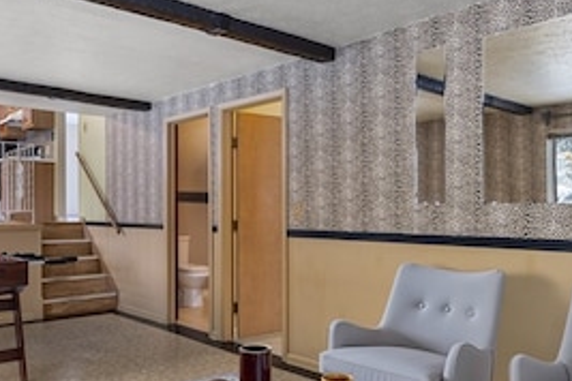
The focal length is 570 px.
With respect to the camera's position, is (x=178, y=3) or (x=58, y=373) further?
(x=58, y=373)

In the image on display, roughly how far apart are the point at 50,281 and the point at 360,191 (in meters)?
4.02

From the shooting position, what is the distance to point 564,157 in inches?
119

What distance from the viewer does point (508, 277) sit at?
3.20 m

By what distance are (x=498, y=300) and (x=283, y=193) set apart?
80.4 inches

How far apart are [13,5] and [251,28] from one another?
142 cm

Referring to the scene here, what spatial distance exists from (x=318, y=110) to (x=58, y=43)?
1.93 meters

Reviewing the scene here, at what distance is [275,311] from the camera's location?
5524 millimetres

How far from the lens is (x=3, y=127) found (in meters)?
8.88

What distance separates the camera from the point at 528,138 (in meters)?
3.17

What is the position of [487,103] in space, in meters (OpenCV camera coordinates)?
(1.14, -0.48, 3.35)

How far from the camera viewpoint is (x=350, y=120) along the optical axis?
13.4 feet

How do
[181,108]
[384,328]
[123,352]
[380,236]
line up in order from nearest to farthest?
[384,328] < [380,236] < [123,352] < [181,108]

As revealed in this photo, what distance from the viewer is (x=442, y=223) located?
11.5ft

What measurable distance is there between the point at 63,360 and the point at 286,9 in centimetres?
313

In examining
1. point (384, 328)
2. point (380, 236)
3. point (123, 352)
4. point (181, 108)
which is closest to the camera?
point (384, 328)

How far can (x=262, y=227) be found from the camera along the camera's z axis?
18.0 feet

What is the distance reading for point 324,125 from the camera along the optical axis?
4.27 m

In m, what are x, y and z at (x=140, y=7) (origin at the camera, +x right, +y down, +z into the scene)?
(-0.81, -1.00, 3.15)

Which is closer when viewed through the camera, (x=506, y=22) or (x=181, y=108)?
(x=506, y=22)

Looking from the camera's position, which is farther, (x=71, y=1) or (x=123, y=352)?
(x=123, y=352)

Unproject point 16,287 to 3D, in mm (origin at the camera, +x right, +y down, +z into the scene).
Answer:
(-1884, 684, 3831)

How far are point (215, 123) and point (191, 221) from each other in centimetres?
124
